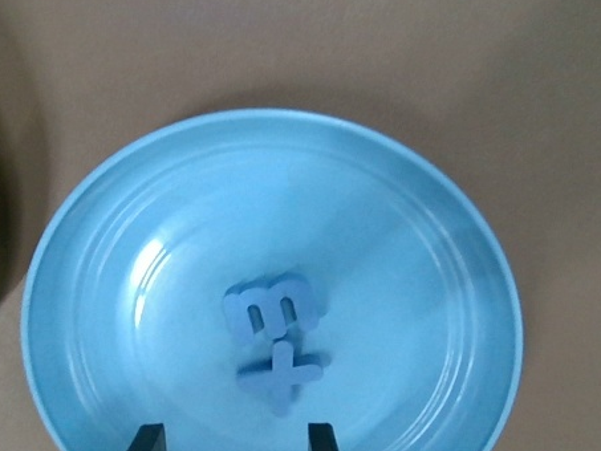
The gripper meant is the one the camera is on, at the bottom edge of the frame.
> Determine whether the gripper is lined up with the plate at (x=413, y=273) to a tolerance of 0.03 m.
No.
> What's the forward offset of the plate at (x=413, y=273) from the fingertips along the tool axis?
4.9 cm.
